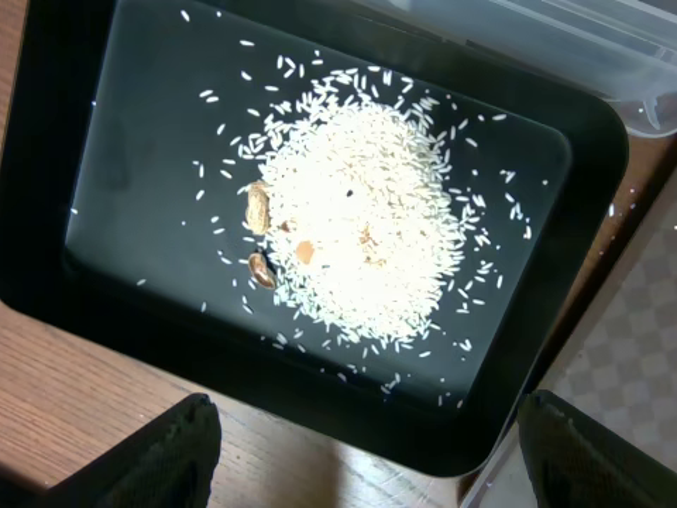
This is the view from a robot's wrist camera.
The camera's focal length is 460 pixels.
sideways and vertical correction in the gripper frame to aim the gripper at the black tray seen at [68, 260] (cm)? 17.4 cm to the left / 4.9 cm down
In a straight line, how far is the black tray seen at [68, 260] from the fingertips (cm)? 24.7 cm
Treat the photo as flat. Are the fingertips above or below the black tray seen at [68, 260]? below
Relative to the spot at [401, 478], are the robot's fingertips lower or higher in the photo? higher
